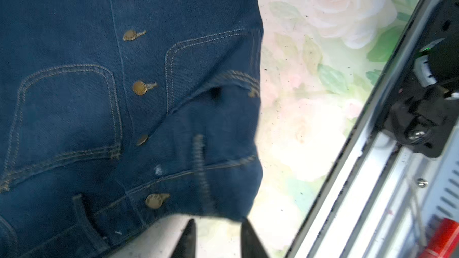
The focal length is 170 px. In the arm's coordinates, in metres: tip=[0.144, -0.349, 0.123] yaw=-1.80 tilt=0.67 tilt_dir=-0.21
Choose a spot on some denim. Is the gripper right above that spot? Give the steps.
Denim: at (69, 178)
Where the gripper would land: (221, 182)
Error right in the picture ≈ -0.153 m
Error up in the picture ≈ 0.008 m
Picture right, in the arm's axes = (cos(yaw), sin(yaw)) = (cos(-1.80), sin(-1.80)) = (-0.227, -0.974)
Picture up, in the arm's axes = (-sin(yaw), cos(yaw)) = (0.974, -0.227)
Move = error right * picture right + error up * picture up = -0.153 * (-0.227, -0.974) + 0.008 * (0.974, -0.227) = (0.043, 0.147) m
Goal = tip + move = (0.144, -0.349) + (0.043, 0.147) = (0.187, -0.202) m
Length of the move = sqrt(0.043^2 + 0.147^2) = 0.153 m
Lined up (within 0.02 m)? 0.153 >= 0.02, so no
